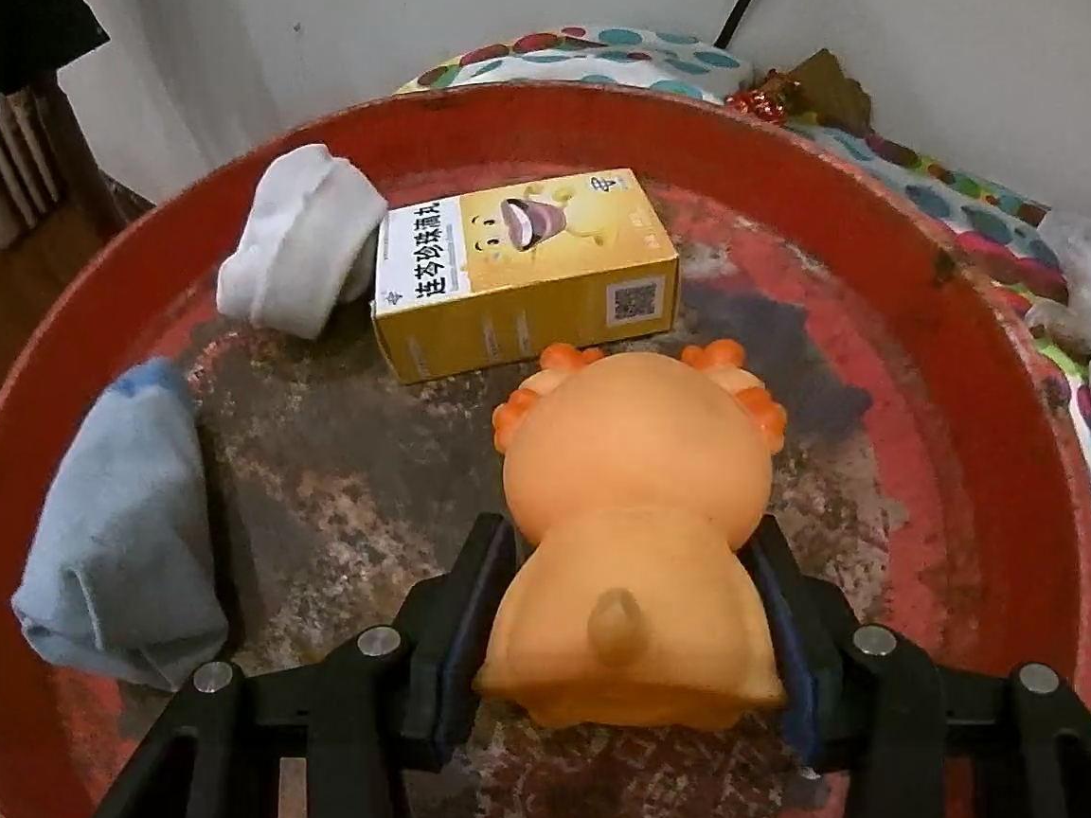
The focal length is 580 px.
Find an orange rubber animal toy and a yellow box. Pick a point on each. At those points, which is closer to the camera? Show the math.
Orange rubber animal toy: pixel (637, 458), depth ≈ 9.8 cm
Yellow box: pixel (524, 278), depth ≈ 15.3 cm
Depths: 9.8 < 15.3
Closer: orange rubber animal toy
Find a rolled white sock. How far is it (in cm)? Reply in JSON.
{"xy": [296, 255], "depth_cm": 15.0}
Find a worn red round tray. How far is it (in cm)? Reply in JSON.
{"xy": [958, 369], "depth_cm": 15.1}
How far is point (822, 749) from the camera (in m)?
0.06
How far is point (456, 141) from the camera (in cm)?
22.9
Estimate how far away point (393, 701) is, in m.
0.07
